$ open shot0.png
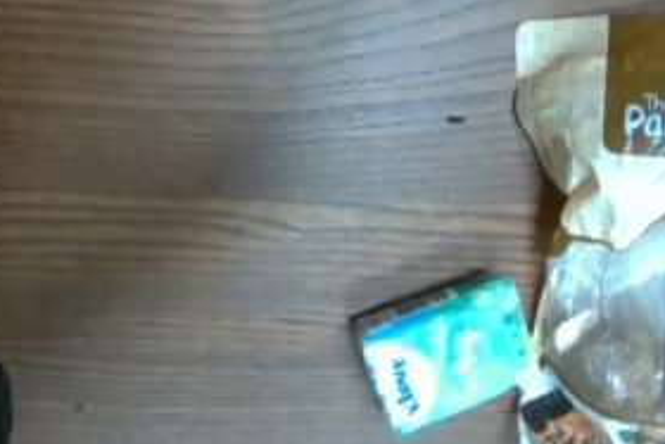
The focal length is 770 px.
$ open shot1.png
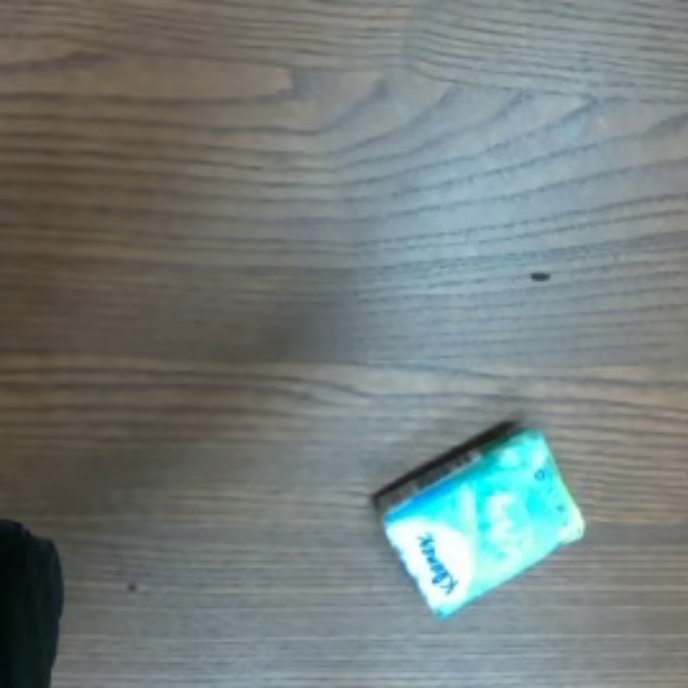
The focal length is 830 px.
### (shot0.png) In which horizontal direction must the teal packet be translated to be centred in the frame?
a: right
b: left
b: left

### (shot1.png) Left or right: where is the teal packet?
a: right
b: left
a: right

